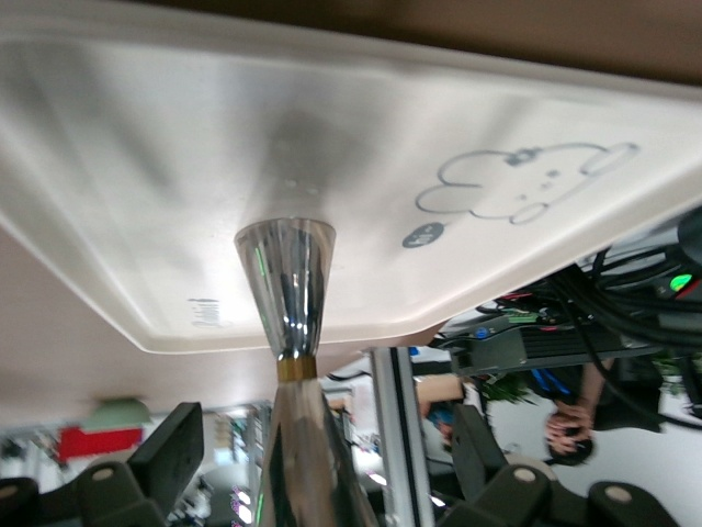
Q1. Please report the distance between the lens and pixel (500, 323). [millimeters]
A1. 416mm

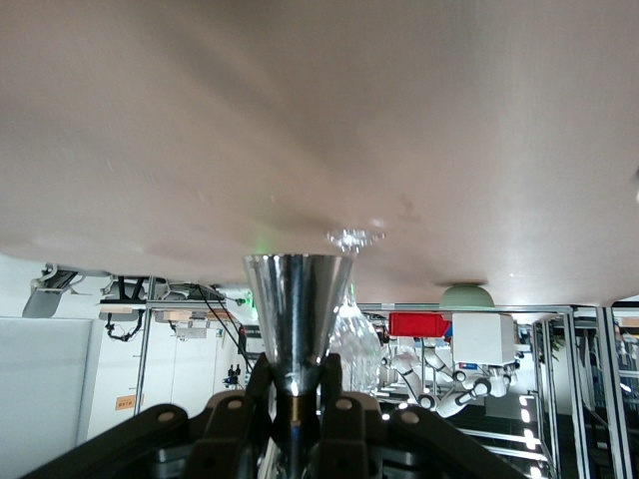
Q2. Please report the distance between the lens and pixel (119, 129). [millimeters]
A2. 231mm

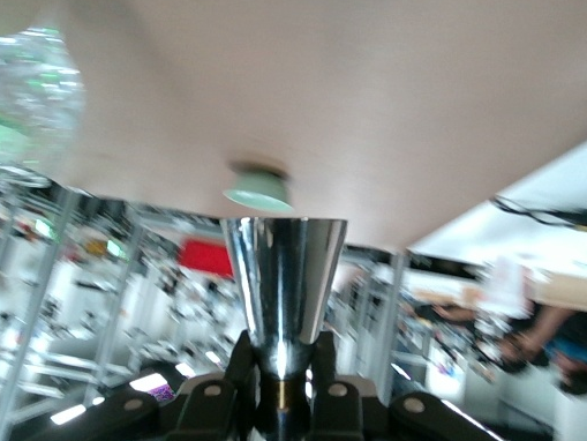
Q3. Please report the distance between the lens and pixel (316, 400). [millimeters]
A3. 116mm

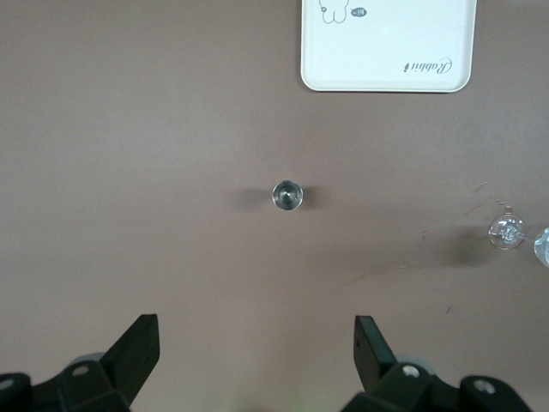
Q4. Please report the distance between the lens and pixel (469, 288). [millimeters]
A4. 660mm

